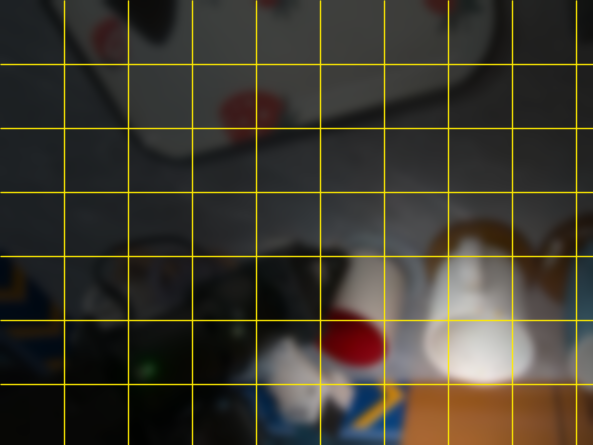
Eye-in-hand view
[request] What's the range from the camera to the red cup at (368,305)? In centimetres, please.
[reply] 34.9
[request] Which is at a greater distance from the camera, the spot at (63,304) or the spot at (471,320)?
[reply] spot at (63,304)
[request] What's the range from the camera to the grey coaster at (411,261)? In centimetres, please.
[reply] 41.9
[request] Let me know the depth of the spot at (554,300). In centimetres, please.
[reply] 38.6
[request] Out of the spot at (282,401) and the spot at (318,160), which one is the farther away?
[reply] spot at (318,160)
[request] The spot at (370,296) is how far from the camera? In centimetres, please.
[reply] 35.6
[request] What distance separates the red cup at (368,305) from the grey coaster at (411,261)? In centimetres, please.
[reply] 9.8
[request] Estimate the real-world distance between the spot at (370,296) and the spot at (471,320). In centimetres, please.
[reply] 11.7
